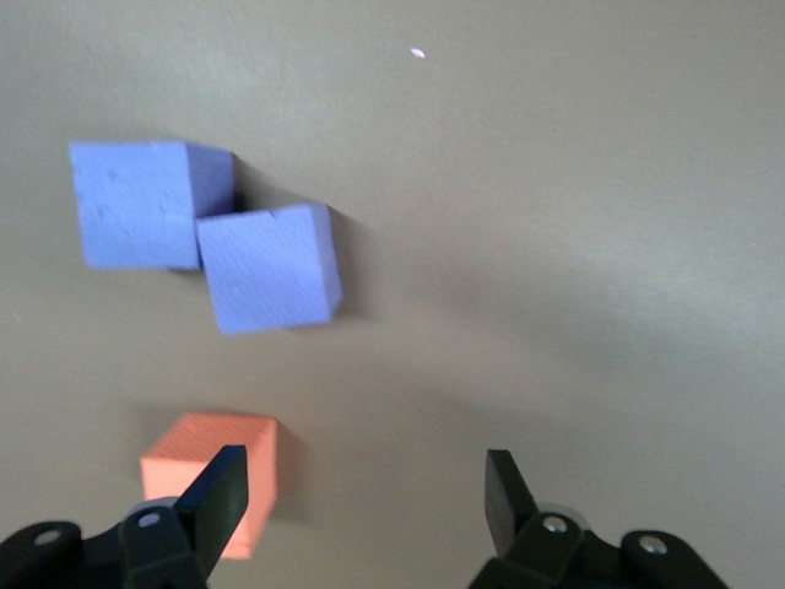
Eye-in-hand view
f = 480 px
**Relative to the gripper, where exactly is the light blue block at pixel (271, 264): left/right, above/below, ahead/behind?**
5.3 cm to the left, then 7.3 cm up, then 8.2 cm forward

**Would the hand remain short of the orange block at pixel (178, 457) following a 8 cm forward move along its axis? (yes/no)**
yes

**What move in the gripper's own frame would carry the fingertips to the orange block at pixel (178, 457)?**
11.5 cm to the left, then 3.7 cm down, then 10.3 cm forward

